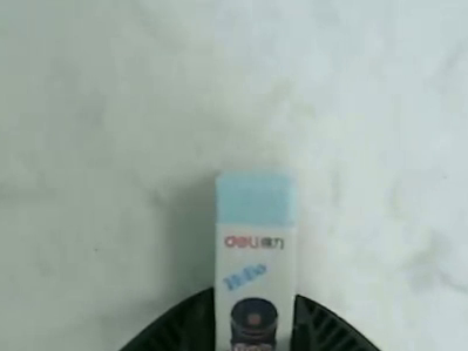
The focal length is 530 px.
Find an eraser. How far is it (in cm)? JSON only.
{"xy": [256, 202], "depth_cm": 12.4}
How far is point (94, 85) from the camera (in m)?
0.142
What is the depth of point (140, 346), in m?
0.113
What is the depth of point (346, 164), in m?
0.149
